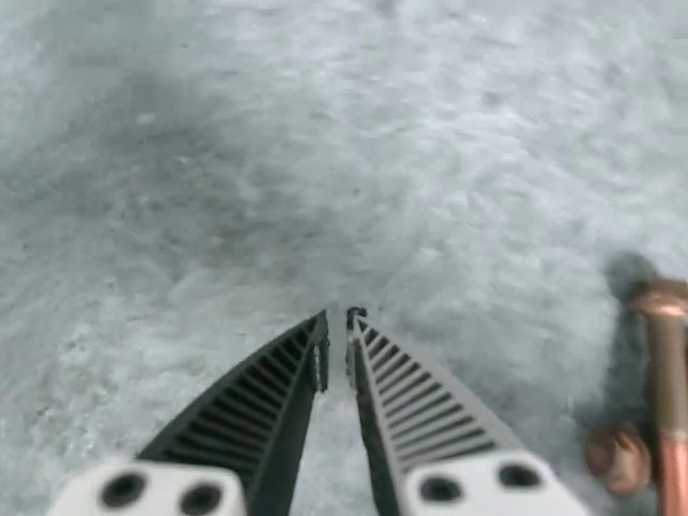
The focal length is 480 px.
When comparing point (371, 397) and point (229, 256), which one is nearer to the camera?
point (371, 397)

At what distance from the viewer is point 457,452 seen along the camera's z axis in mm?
83

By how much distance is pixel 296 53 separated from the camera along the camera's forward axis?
0.165 metres

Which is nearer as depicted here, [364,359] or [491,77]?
[364,359]

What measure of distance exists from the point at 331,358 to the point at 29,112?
0.415ft

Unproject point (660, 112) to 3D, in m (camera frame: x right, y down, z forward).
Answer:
(0.110, -0.051, 0.170)

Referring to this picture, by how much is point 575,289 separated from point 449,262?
4.3 cm

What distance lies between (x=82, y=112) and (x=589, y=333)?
0.182m

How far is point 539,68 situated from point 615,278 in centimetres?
7.7

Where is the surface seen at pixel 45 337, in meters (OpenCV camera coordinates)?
(-0.093, 0.024, 0.152)

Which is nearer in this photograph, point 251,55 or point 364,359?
point 364,359

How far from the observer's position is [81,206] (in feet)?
0.512

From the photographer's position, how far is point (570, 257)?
16.3 cm

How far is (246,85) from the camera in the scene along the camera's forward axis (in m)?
0.163

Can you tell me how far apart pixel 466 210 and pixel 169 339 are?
10.5cm

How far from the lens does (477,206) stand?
0.535ft

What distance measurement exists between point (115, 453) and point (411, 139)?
137 millimetres

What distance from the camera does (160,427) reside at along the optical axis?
15.2 centimetres

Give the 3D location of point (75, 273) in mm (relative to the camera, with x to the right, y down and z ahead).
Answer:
(-85, 5, 154)

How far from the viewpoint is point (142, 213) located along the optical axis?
15.7cm

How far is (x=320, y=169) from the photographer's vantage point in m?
0.161
